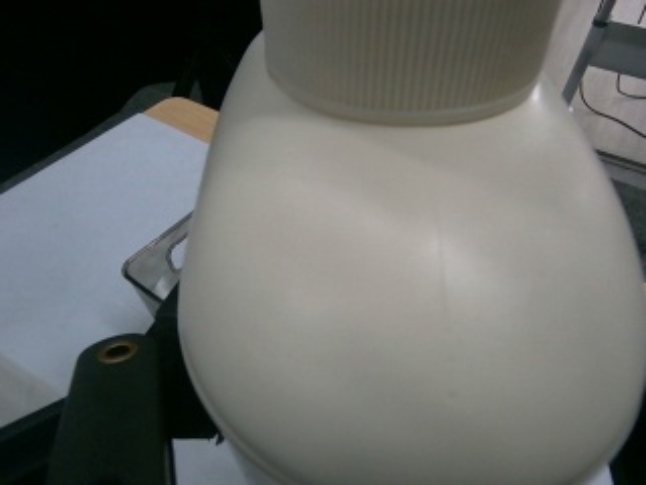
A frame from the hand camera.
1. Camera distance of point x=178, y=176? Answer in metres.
0.475 metres
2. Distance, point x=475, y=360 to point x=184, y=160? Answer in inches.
18.9 inches
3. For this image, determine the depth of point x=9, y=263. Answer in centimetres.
39.8 centimetres
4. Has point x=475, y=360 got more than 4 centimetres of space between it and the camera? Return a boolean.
true
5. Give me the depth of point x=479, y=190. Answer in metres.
0.065 metres
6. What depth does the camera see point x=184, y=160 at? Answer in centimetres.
49.2 centimetres
